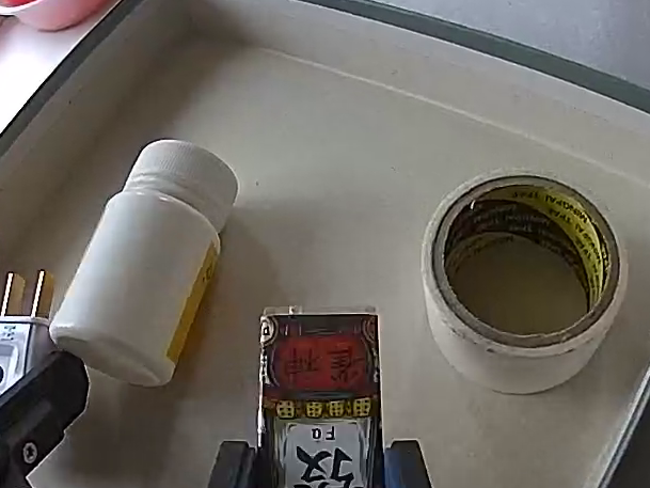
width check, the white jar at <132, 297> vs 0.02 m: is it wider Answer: Yep
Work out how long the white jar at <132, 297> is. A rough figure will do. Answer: Roughly 7 cm
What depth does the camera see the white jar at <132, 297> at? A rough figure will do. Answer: Roughly 16 cm
